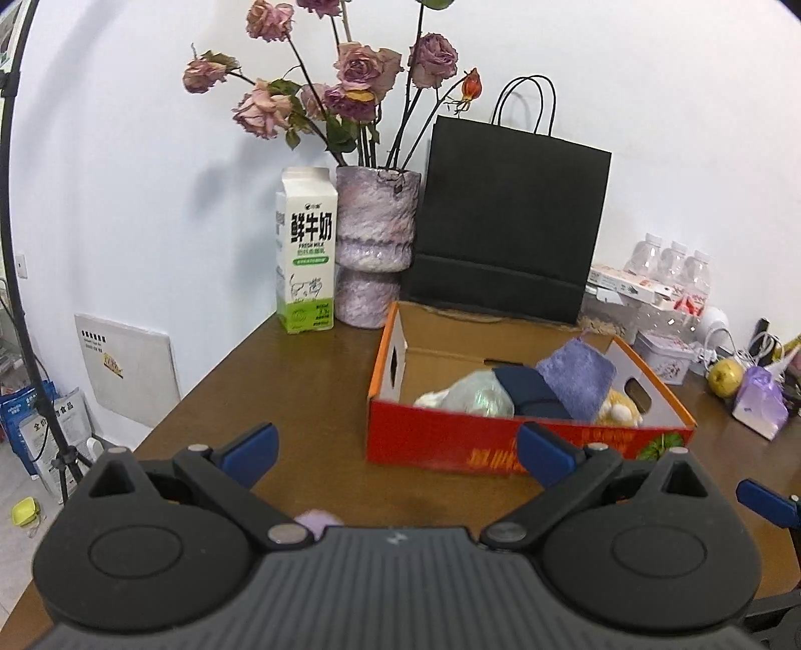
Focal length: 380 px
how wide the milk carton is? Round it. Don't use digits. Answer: eight centimetres
